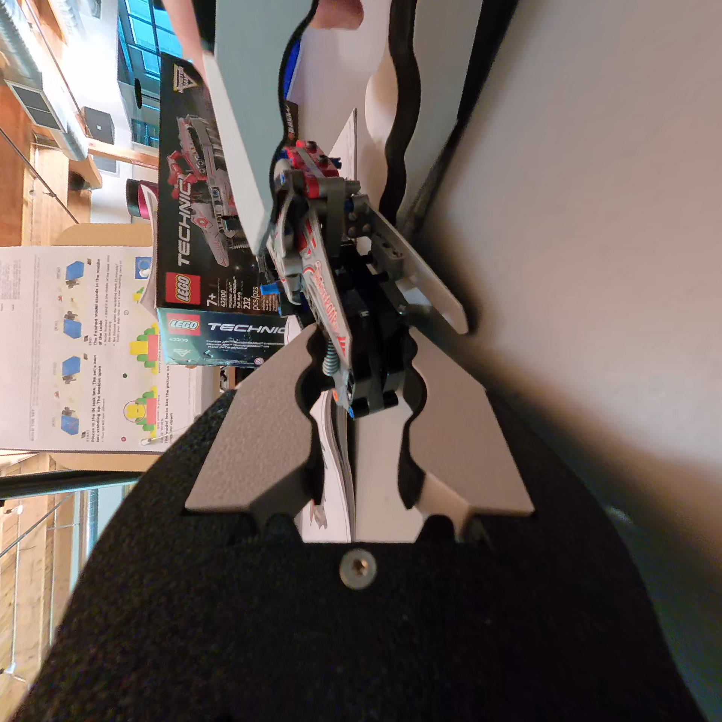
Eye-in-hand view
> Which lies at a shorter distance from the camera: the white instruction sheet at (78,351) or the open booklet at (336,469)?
the open booklet
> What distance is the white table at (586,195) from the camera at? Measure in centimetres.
8 cm
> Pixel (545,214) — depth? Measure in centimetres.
9 cm
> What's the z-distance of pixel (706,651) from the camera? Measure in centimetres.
6 cm
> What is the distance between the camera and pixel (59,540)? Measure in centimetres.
455 cm
